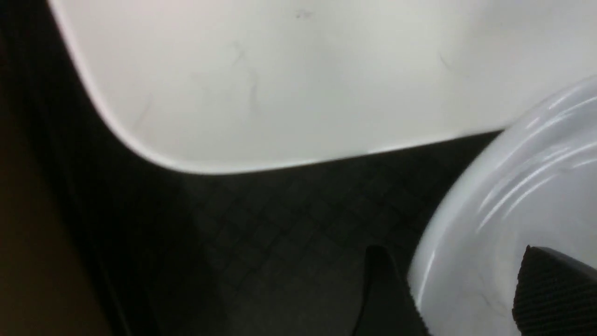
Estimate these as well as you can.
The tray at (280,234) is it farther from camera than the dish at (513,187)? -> yes
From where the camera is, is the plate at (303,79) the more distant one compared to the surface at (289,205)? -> no
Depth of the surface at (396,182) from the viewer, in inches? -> 5.8 in
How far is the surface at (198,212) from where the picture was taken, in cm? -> 16.3 cm
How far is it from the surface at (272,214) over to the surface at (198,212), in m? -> 0.029 m
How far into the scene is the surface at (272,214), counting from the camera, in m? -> 0.159 m
